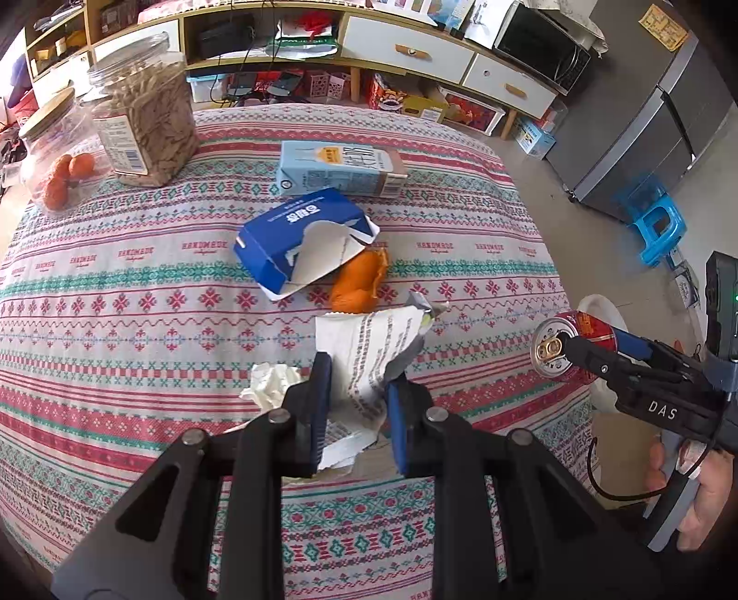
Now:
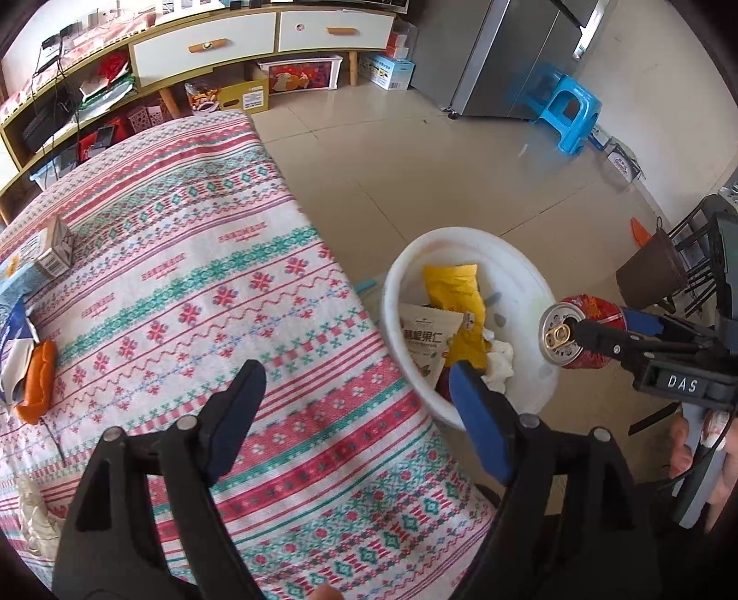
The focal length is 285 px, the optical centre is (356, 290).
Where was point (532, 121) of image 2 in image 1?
[626, 224]
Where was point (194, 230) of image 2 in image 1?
[505, 233]
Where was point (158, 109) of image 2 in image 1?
[341, 82]
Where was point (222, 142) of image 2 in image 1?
[494, 173]
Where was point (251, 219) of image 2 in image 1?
[529, 244]
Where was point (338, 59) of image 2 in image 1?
[501, 112]
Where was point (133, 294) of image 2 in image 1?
[471, 254]
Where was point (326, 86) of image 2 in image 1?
[483, 130]
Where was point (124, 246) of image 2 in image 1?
[453, 214]
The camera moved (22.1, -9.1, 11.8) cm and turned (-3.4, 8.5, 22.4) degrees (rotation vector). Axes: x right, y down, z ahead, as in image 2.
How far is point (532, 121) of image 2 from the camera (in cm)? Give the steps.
In image 1: (626, 224)
Lens distortion: too large to triangulate
Depth by eye: about 130.9 cm
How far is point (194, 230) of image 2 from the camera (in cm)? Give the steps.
In image 1: (505, 233)
Lens distortion: too large to triangulate
Depth by eye: about 20.0 cm
